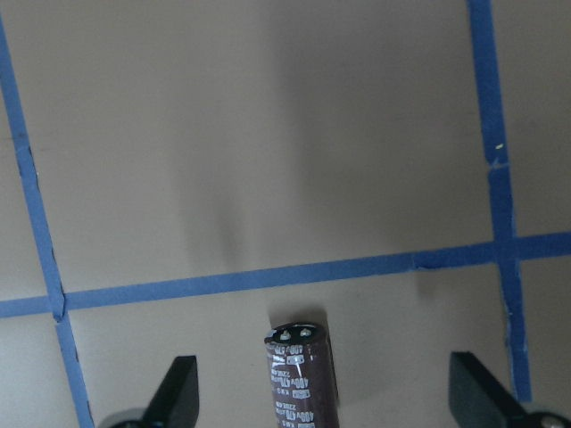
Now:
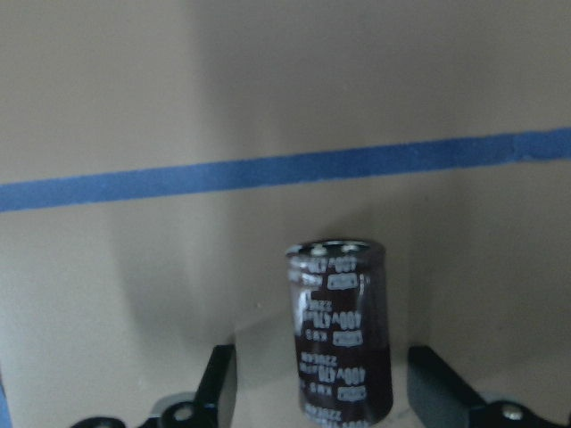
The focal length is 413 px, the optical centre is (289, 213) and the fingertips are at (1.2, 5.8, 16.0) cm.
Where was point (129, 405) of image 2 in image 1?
out of view
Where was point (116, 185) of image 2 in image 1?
[159, 290]
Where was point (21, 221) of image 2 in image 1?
[101, 313]
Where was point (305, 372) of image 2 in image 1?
[279, 413]
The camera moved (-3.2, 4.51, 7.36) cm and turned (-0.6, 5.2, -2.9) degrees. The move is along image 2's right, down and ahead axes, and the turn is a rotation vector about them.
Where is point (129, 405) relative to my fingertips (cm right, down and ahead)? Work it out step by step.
In image 1: out of view, so can't triangulate
Estimated depth ≈ 15.6 cm
Right of the camera = (x − centre x) × depth / focal length = (129 − 289) × 15.6 / 413 = -6.0 cm
Down from the camera = (y − centre y) × depth / focal length = (405 − 213) × 15.6 / 413 = 7.3 cm
From the fingertips = (right, down, depth) − fingertips = (-6.0, 7.3, 15.6) − (1.2, 5.8, 16.0) = (-7.2, 1.5, -0.4) cm
Would the fingertips close on that exact spot? no
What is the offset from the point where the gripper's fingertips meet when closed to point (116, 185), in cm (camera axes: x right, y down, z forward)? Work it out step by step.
In image 1: (159, 290)
Lens distortion: small
Without the rotation = (159, 290) rotated by (0.6, -5.2, 2.9) degrees = (113, 280)
Disparity in y = 280 − 185 = 95 px
Pixels from centre = 280 − 213 = 67 px
Depth = (focal length × move down − pixels from centre × move ahead) / disparity = (413 × 4.51 − 67 × 7.36) / 95 = (1862.63 − 493.12) / 95 = 1369.51 / 95 = 14.4 cm
Right of the camera = (x − centre x) × depth / focal length = (116 − 289) × 14.4 / 413 = -6.0 cm
Down from the camera = (y − centre y) × depth / focal length = (185 − 213) × 14.4 / 413 = -1.0 cm
From the fingertips = (right, down, depth) − fingertips = (-6.0, -1.0, 14.4) − (1.2, 5.8, 16.0) = (-7.2, -6.8, -1.6) cm
Would the fingertips close on that exact spot? no
